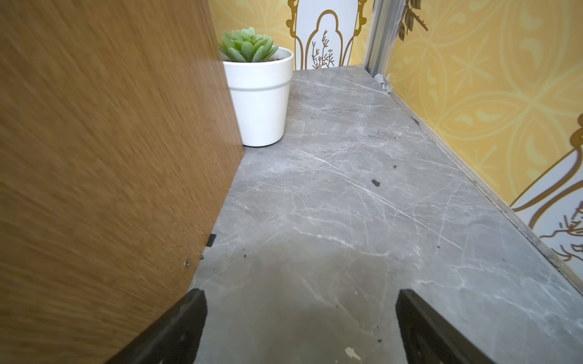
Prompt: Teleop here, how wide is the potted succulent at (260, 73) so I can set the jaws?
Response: Something like 65 mm.

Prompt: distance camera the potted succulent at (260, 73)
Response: About 194 mm.

